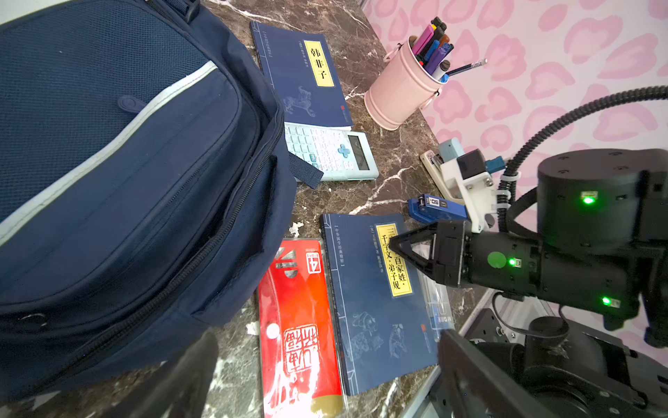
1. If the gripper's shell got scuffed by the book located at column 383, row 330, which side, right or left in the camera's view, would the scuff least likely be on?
left
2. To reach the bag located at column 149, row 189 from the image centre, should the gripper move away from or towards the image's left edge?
towards
